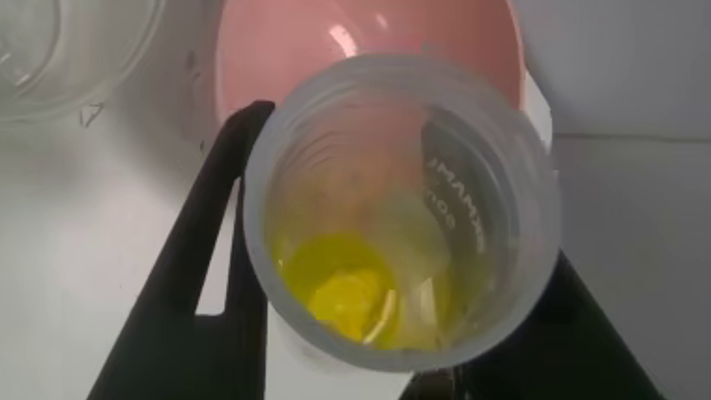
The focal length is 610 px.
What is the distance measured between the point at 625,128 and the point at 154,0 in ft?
0.981

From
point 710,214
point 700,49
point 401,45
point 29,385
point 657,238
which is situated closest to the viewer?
point 29,385

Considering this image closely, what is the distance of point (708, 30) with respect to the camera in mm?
303

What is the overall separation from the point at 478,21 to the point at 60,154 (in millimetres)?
186

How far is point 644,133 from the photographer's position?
391 millimetres

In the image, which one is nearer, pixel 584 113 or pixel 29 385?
pixel 29 385

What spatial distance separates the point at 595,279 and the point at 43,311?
43.8 centimetres

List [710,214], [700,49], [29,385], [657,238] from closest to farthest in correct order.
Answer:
[29,385]
[700,49]
[710,214]
[657,238]

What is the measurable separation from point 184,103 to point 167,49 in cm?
2.4

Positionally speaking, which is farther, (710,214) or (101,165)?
(710,214)

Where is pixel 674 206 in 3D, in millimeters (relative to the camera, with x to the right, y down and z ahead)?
(207, 3, 418)

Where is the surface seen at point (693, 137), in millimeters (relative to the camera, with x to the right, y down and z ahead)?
(197, -38, 373)

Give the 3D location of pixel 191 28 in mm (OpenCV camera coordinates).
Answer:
(-71, -74, 252)

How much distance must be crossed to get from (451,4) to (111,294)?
194 millimetres

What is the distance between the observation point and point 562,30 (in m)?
0.353

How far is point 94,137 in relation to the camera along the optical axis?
0.233 meters

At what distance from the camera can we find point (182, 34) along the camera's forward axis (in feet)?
0.821

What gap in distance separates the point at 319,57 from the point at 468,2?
7.1 centimetres

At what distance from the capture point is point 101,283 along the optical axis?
0.798ft

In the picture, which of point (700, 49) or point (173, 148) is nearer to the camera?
point (173, 148)

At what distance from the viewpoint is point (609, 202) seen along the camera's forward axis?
1.486 feet

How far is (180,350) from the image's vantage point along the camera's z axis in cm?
7.4

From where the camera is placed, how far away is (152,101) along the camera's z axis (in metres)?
0.246
